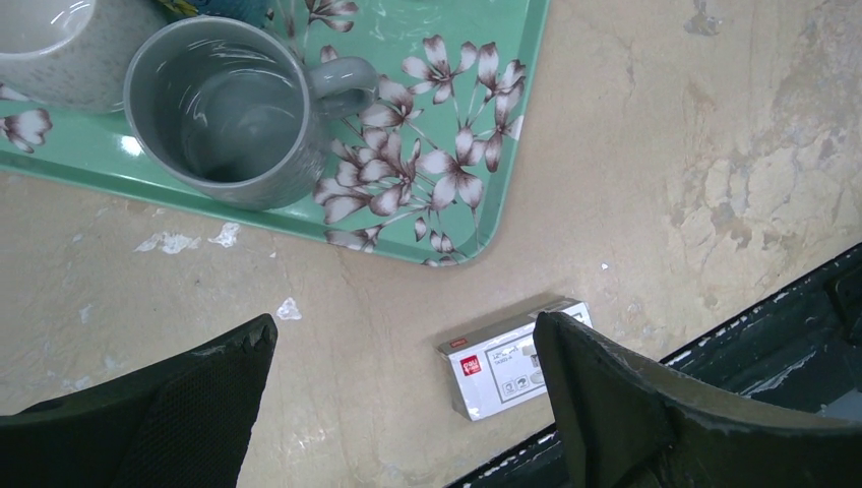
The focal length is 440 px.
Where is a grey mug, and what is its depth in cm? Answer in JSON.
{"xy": [219, 112], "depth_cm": 29.8}
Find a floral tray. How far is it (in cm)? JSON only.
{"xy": [488, 153], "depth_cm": 33.8}
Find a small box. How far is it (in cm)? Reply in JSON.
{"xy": [508, 361], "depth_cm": 31.3}
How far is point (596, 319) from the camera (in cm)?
36.2
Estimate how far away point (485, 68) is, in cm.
33.7
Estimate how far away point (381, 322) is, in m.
0.331
